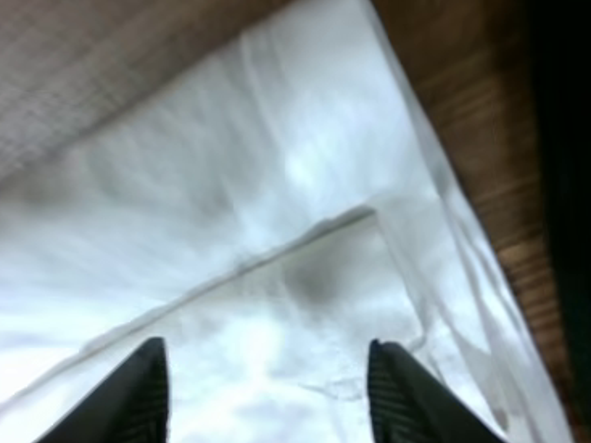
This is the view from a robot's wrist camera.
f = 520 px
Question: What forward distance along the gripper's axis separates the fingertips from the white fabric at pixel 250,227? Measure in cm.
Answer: Approximately 3.2cm.

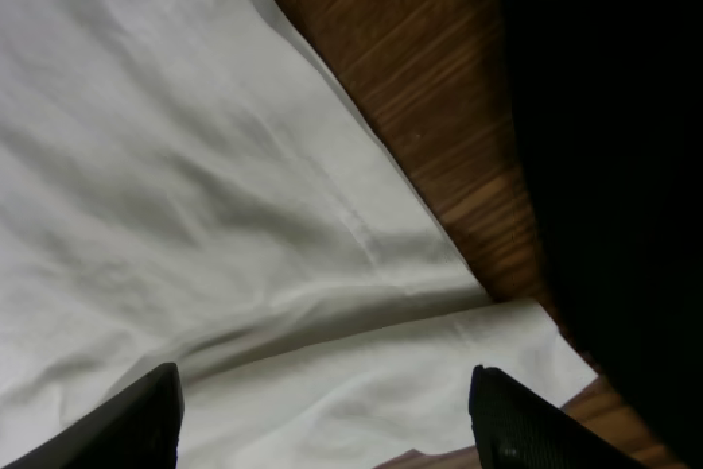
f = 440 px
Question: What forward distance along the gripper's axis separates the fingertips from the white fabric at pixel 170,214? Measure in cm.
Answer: Approximately 8.2cm.

